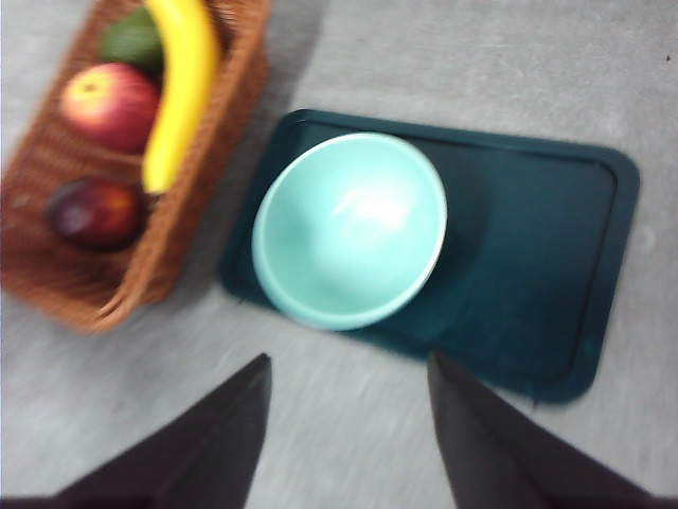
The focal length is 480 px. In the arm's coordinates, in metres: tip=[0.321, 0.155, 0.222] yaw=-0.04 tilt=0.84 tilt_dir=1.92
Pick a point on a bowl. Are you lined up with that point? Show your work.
Bowl: at (351, 228)
Going straight down, the gripper lands at: (469, 417)
Gap right in the image ≈ -0.069 m
Gap up in the image ≈ 0.128 m
Image right, in the arm's axes = (cos(yaw), sin(yaw)) = (cos(-0.04), sin(-0.04)) = (0.999, -0.040)
Image up, in the arm's axes = (-sin(yaw), cos(yaw)) = (0.040, 0.999)
Move = gap right × image right + gap up × image up = -0.069 × (0.999, -0.040) + 0.128 × (0.040, 0.999) = (-0.064, 0.131) m
Target = tip + move = (0.321, 0.155) + (-0.064, 0.131) = (0.257, 0.286) m
Length of the move = √((-0.064)² + 0.131²) = 0.146 m
Lined up (within 0.02 m)? 0.146 ≥ 0.02, so no
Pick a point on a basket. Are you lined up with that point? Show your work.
Basket: at (159, 261)
Going straight down, the gripper lands at: (469, 417)
Gap right in the image ≈ -0.193 m
Gap up in the image ≈ 0.101 m
Image right, in the arm's axes = (cos(yaw), sin(yaw)) = (cos(-0.04), sin(-0.04)) = (0.999, -0.040)
Image up, in the arm's axes = (-sin(yaw), cos(yaw)) = (0.040, 0.999)
Move = gap right × image right + gap up × image up = -0.193 × (0.999, -0.040) + 0.101 × (0.040, 0.999) = (-0.189, 0.109) m
Target = tip + move = (0.321, 0.155) + (-0.189, 0.109) = (0.132, 0.264) m
Length of the move = √((-0.189)² + 0.109²) = 0.218 m
Lined up (within 0.02 m)? 0.218 ≥ 0.02, so no
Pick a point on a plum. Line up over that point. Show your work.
Plum: at (95, 212)
Going straight down, the gripper lands at: (469, 417)
Gap right in the image ≈ -0.248 m
Gap up in the image ≈ 0.142 m
Image right, in the arm's axes = (cos(yaw), sin(yaw)) = (cos(-0.04), sin(-0.04)) = (0.999, -0.040)
Image up, in the arm's axes = (-sin(yaw), cos(yaw)) = (0.040, 0.999)
Move = gap right × image right + gap up × image up = -0.248 × (0.999, -0.040) + 0.142 × (0.040, 0.999) = (-0.242, 0.152) m
Target = tip + move = (0.321, 0.155) + (-0.242, 0.152) = (0.079, 0.307) m
Length of the move = √((-0.242)² + 0.152²) = 0.286 m
Lined up before the move (within 0.02 m)? 0.286 ≥ 0.02, so no
